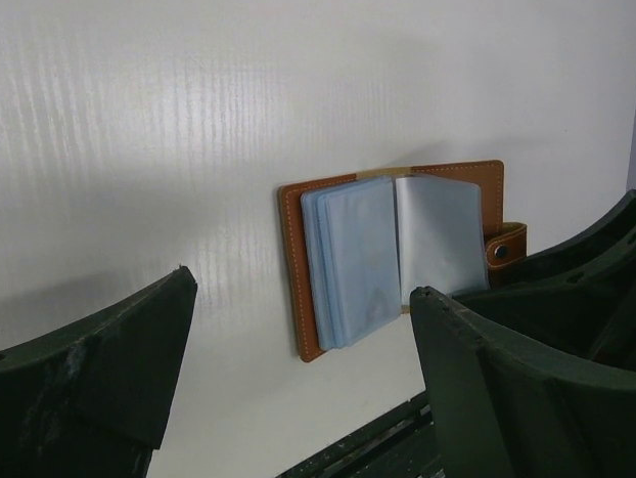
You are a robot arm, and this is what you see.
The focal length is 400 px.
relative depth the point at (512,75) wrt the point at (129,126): 7.3 inches
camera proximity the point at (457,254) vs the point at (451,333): The point at (451,333)
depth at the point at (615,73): 19.8 inches
